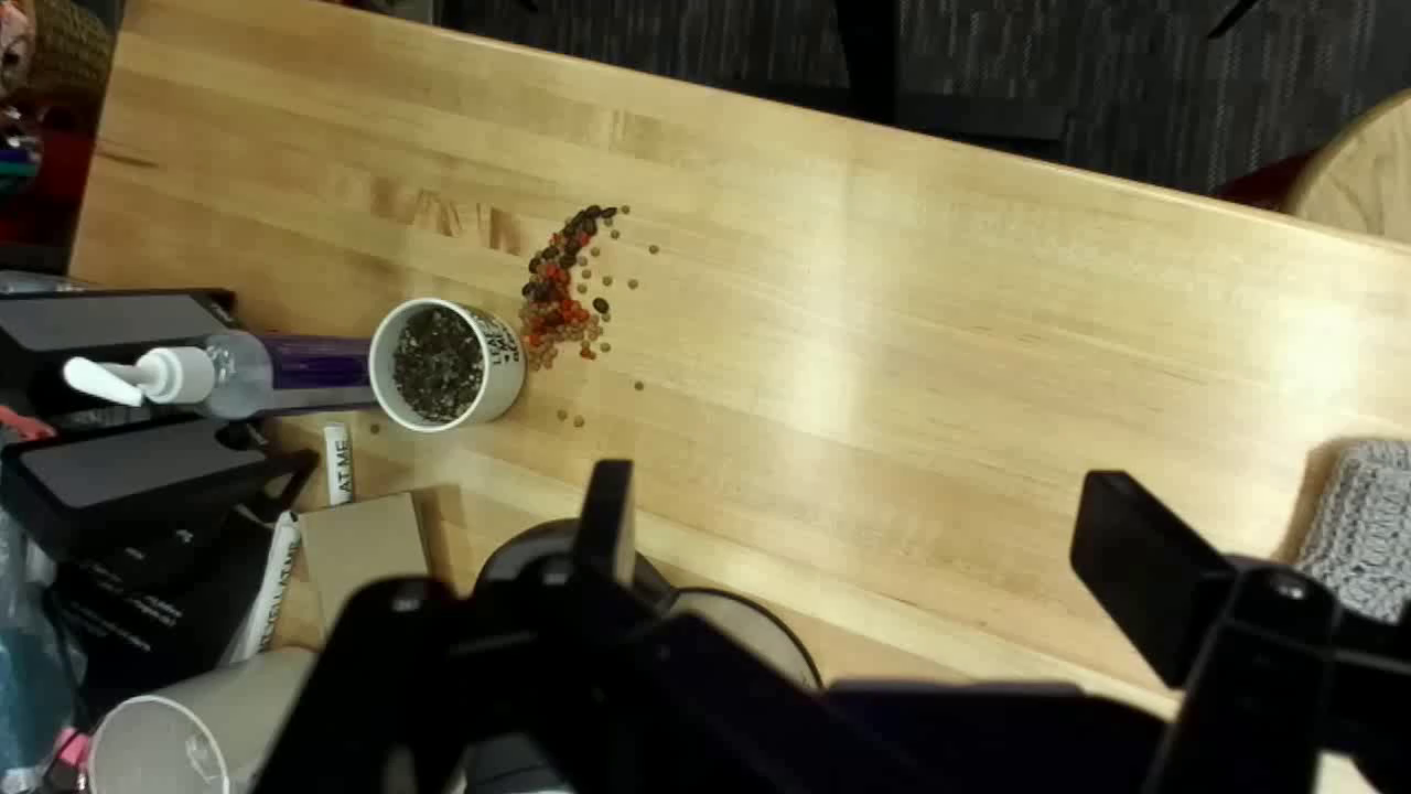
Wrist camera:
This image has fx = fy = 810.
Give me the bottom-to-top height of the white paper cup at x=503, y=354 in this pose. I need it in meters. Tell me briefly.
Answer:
It's 0.055 m tall.
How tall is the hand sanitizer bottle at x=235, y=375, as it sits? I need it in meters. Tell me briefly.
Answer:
Its top is 0.208 m up.
